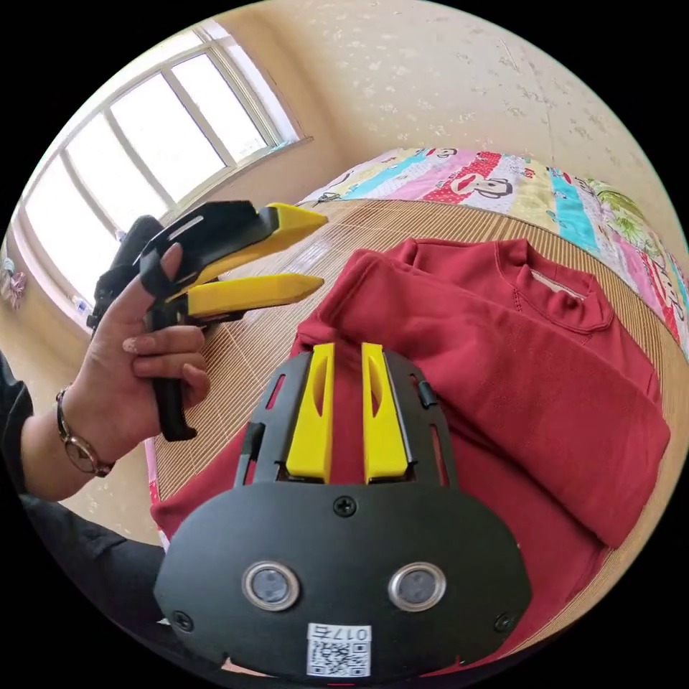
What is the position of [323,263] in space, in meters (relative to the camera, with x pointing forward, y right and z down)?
(0.316, -0.036, -0.146)

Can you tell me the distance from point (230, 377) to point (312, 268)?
0.215m

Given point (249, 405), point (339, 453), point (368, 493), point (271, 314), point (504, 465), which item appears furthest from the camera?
point (271, 314)

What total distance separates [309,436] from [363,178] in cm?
81.8

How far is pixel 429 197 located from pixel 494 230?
0.192 m

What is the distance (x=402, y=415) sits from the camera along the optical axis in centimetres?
7.6

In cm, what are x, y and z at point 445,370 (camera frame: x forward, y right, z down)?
(13.1, 7.1, 1.4)

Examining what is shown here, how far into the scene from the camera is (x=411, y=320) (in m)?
0.168

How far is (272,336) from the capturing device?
26.8cm

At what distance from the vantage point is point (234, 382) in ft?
0.818

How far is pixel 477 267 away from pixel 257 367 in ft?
0.971

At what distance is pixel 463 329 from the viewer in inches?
5.58

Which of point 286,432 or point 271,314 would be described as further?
point 271,314

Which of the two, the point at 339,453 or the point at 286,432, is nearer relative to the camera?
the point at 286,432

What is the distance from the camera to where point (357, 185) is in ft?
1.765

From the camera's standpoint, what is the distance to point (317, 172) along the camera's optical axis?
92.3 cm

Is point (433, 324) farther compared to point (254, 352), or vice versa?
point (254, 352)

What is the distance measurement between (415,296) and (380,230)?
0.680 ft

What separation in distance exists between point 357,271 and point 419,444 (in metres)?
0.171

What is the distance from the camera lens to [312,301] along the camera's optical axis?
27.2 cm

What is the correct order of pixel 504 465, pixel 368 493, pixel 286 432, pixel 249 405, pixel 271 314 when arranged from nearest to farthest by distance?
pixel 368 493
pixel 286 432
pixel 504 465
pixel 249 405
pixel 271 314

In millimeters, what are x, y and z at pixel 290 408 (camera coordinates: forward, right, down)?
(79, -22, 24)

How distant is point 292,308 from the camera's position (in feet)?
0.932
